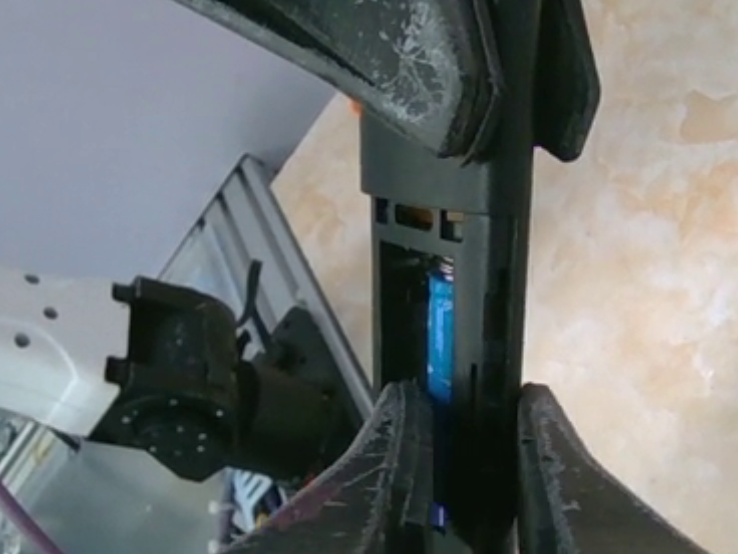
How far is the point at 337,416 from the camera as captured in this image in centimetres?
53.6

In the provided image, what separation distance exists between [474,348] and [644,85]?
0.36 m

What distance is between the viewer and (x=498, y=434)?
0.13 meters

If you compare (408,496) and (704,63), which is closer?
(408,496)

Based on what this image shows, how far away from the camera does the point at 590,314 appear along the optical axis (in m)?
0.42

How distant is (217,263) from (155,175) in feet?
0.31

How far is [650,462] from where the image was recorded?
1.201ft

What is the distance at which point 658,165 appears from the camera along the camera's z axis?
421mm

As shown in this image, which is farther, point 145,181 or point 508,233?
point 145,181

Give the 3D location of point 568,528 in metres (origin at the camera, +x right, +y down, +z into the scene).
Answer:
(0.020, 0.025, 0.083)

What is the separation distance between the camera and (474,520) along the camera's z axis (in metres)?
0.14

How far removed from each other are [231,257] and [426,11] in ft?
2.07

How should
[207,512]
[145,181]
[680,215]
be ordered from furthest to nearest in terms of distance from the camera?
1. [145,181]
2. [207,512]
3. [680,215]

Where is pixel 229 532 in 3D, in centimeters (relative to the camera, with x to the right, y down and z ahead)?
(-9.0, 16.9, 59.2)

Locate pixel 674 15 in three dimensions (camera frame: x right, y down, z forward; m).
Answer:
(0.164, -0.141, 0.446)

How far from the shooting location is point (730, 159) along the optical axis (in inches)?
15.25

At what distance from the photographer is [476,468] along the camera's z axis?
134 mm

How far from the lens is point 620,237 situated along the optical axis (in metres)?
0.42

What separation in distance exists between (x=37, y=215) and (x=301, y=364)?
295mm

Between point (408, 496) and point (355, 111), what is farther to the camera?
point (355, 111)

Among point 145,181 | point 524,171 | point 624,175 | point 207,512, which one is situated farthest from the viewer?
point 145,181

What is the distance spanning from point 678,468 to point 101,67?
1.759 ft

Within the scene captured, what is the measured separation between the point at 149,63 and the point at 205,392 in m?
0.35
